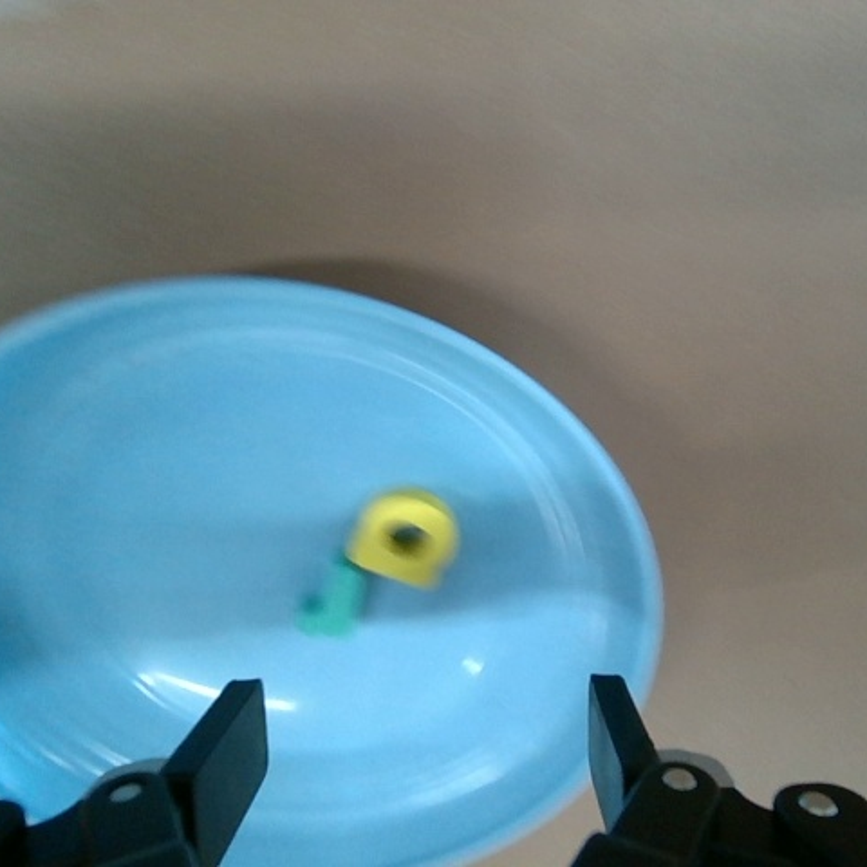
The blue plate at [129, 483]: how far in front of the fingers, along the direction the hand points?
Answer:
19 millimeters
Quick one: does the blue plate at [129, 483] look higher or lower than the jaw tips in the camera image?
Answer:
higher
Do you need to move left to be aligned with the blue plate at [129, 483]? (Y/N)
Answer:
Y
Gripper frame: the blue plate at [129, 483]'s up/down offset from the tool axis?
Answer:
50 millimeters up
